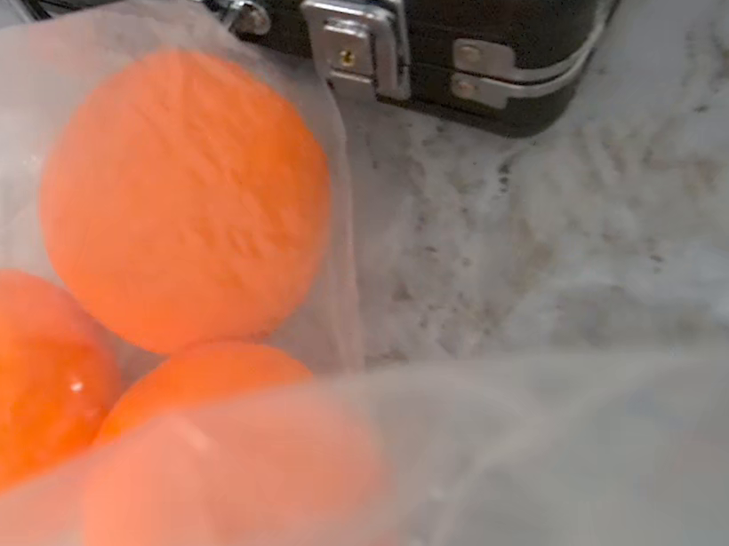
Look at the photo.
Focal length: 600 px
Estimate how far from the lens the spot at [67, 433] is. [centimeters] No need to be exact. About 13 cm from the camera.
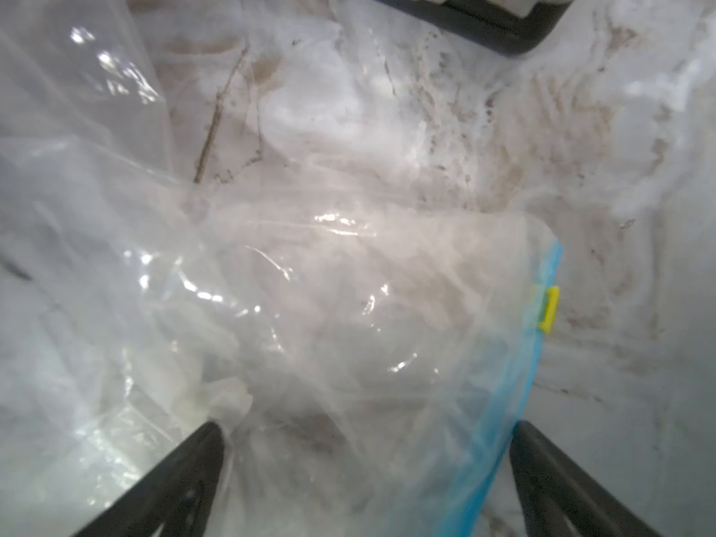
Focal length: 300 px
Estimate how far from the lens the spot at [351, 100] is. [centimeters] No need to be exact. About 11 cm from the camera.
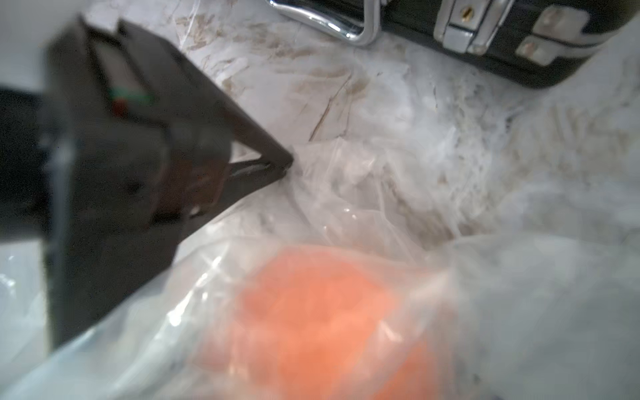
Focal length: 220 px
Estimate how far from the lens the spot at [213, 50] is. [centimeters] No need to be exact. About 19 cm from the camera.
